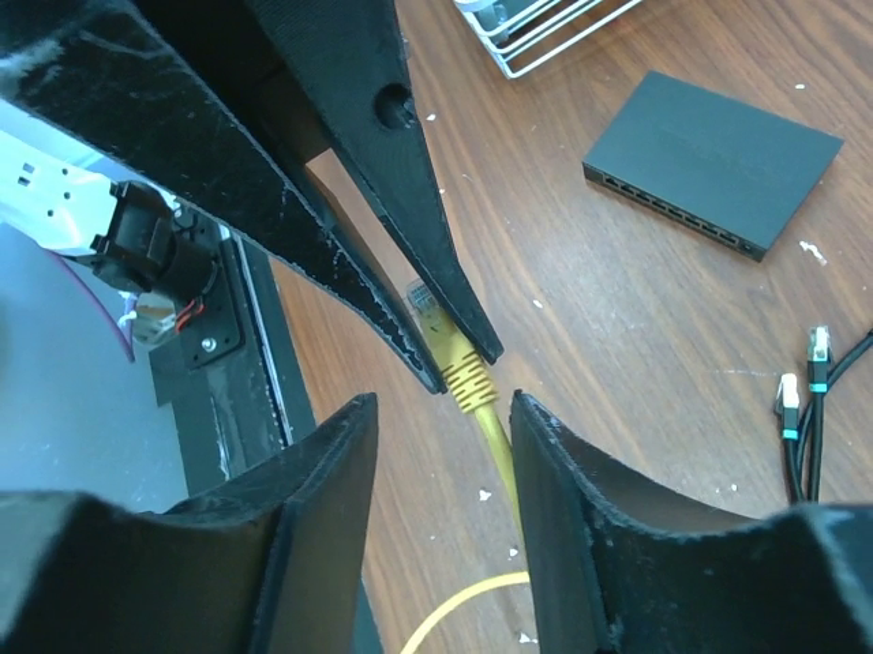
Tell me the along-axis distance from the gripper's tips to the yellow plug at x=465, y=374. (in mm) 7 millimetres.
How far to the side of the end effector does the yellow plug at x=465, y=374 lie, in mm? Right 7 millimetres.
